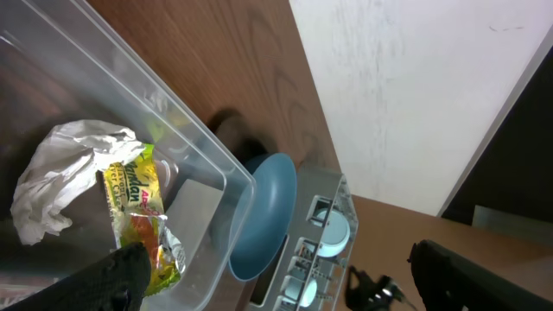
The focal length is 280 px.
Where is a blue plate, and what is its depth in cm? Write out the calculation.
Pixel: (273, 168)
Opposite edges: (254, 277), (275, 153)
Span in the image = sqrt((275 - 254)^2 + (277 - 153)^2) = 126 px
Actual span ≈ 19.9 cm
Distance = focal length * actual span / span in the image = 280 * 19.9 / 126 = 44.2 cm
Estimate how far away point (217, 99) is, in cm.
35.6
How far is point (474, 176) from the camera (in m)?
0.827
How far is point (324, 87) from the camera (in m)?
0.633
